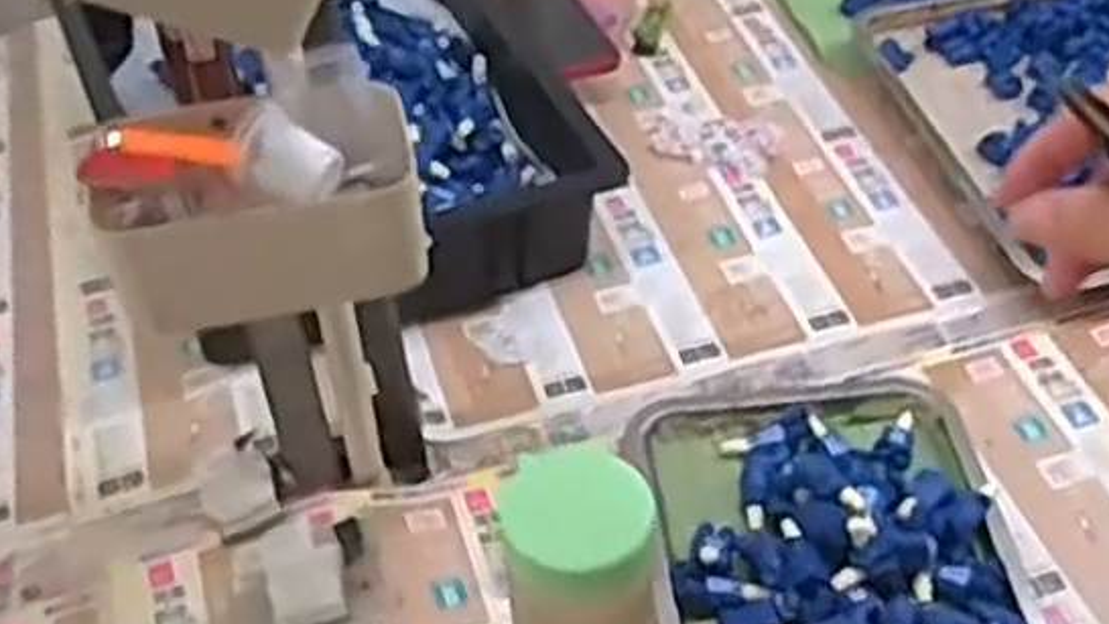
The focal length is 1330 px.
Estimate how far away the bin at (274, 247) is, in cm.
60.0
